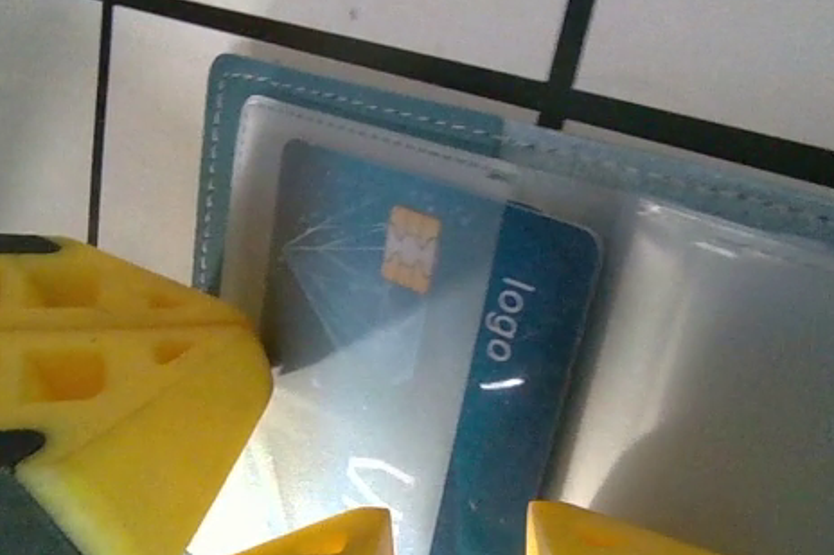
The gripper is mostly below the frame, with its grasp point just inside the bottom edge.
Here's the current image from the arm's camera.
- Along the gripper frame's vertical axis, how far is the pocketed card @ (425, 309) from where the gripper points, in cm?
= up by 2.4
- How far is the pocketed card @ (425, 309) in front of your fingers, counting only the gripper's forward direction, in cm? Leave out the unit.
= 1.9
